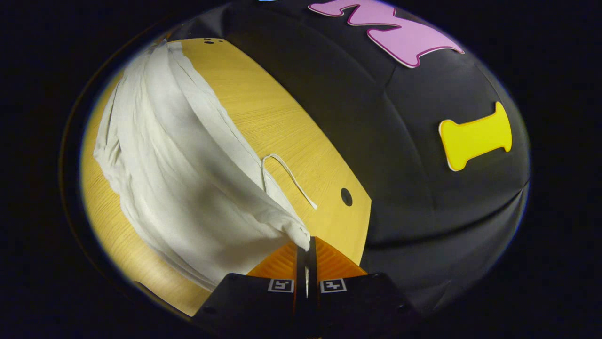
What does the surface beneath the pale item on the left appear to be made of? Wood or wood-effect laminate
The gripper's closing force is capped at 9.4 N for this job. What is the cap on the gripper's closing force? The closing force is capped at 9.4 N.
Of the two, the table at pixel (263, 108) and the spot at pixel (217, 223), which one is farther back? Farther: the table at pixel (263, 108)
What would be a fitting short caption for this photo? Gripper holding white fabric
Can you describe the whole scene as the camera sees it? A round fisheye view shows a black and orange gripper at the bottom, with its tips at the edge of a piece of white cloth. The cloth and a thin white cord lie on a light wood-look table. To the right is black fabric with pink and yellow letter-like shapes on it.
